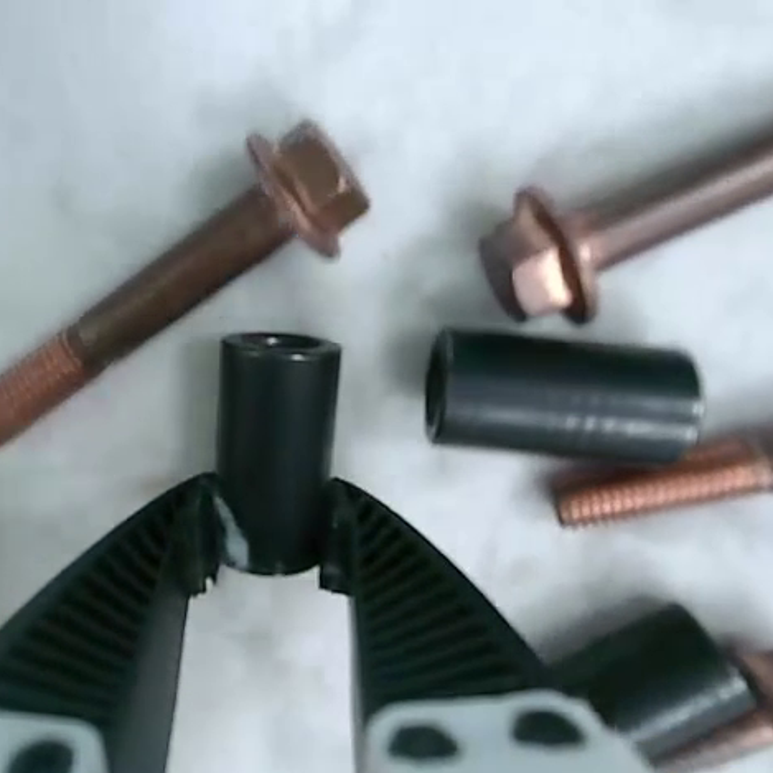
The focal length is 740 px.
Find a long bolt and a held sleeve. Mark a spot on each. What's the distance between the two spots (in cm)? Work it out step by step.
Long bolt: pixel (635, 223), depth ≈ 9.0 cm
Held sleeve: pixel (276, 414), depth ≈ 9.9 cm
Offset across the image ≈ 4.9 cm
Depth offset = 9.9 - 9.0 = 0.9 cm
Total distance = sqrt(offset across the image^2 + depth offset^2) = sqrt(4.9^2 + 0.9^2) = 5.0 cm
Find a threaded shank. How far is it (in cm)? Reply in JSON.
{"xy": [668, 478], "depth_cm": 10.5}
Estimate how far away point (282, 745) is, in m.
0.131
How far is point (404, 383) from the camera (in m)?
0.110
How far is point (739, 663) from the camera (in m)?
0.113
